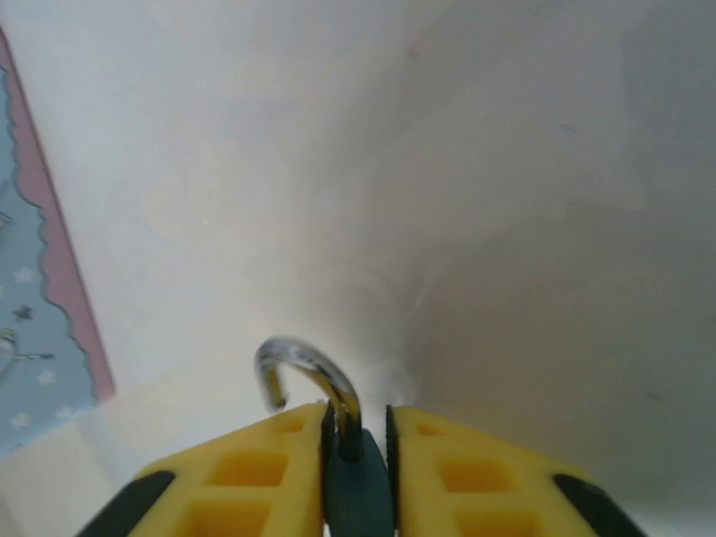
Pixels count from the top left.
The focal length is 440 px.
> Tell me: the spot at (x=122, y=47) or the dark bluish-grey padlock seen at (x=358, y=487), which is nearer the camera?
The dark bluish-grey padlock seen at (x=358, y=487).
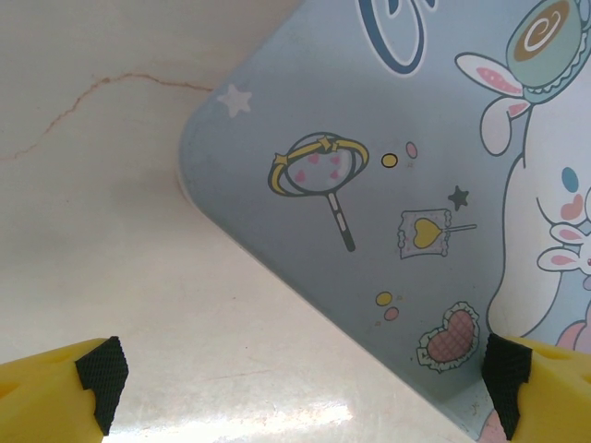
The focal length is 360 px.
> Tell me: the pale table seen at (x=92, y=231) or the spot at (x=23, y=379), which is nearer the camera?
The spot at (x=23, y=379).
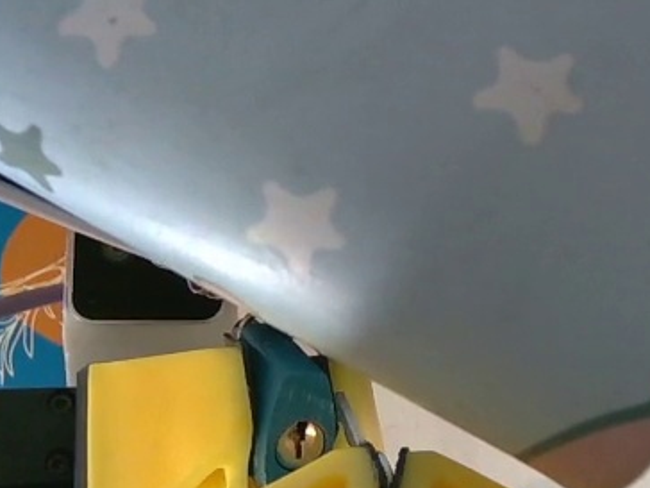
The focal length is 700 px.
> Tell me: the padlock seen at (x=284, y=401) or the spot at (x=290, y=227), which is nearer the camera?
The spot at (x=290, y=227).
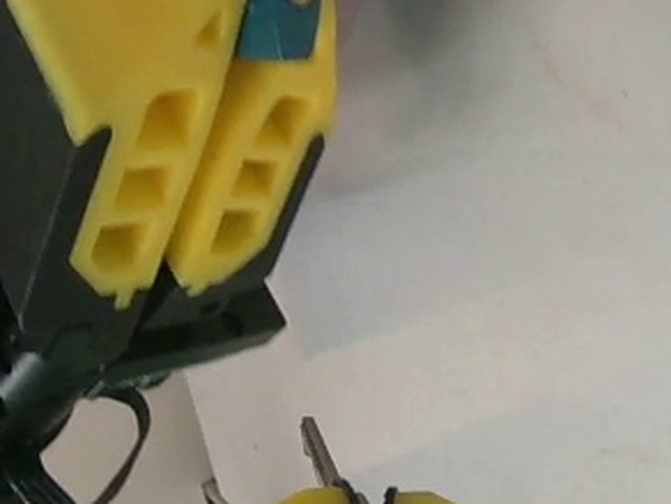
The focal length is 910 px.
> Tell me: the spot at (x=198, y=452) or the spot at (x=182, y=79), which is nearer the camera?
The spot at (x=182, y=79).
